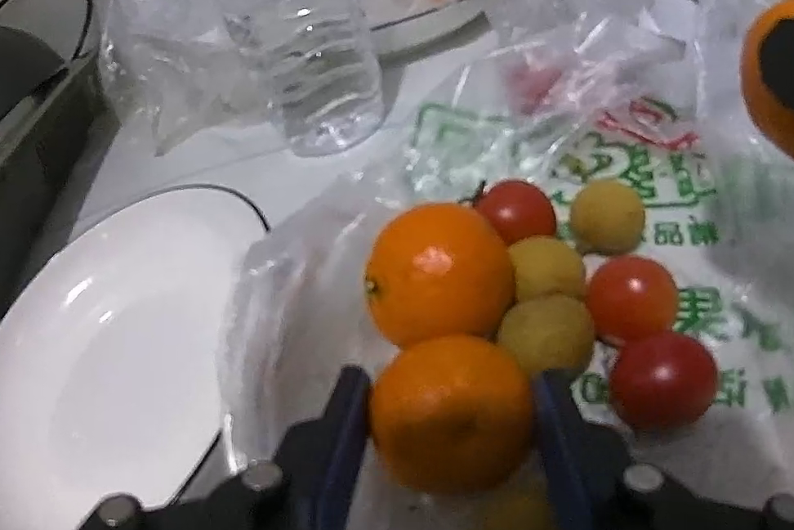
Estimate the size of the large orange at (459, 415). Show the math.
Actual size ≈ 3.6 cm
Opposite edges: (370, 415), (532, 415)
Size in the image = 532 − 370 = 162 px
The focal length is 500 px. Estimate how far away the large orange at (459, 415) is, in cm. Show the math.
Distance = focal length × actual size / size in the image = 500 × 3.6 / 162 = 11.1 cm
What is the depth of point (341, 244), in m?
0.142
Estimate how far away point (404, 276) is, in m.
0.129
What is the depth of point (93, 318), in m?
0.192
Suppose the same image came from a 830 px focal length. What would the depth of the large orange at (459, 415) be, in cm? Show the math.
Distance = focal length × actual size / size in the image = 830 × 3.6 / 162 = 18.4 cm
